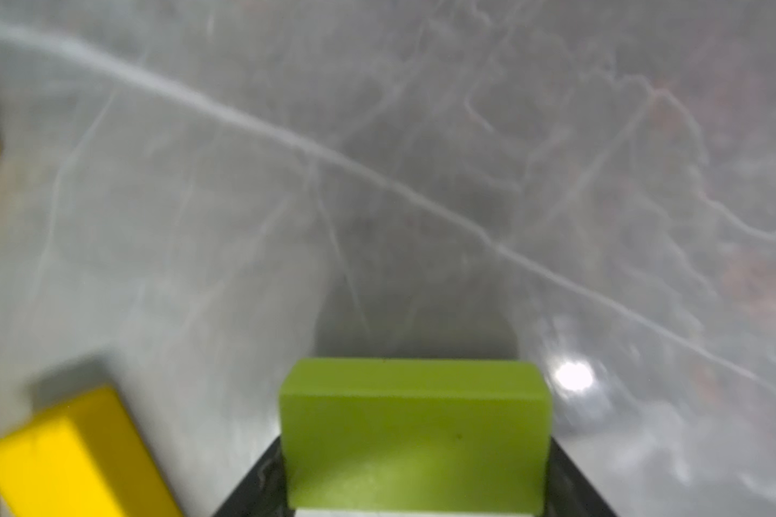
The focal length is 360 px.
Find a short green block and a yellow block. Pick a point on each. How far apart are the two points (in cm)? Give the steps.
Short green block: at (403, 434), depth ≈ 7.9 cm
Yellow block: at (72, 470), depth ≈ 9.6 cm
Gap in the image plane ≈ 8.9 cm
Depth gap = 9.6 − 7.9 = 1.7 cm
Total distance = √(gap in the image plane² + depth gap²) = √(8.9² + 1.7²) = 9.1 cm
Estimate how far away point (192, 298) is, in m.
0.100
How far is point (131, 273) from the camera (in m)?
0.100
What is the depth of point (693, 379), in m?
0.098
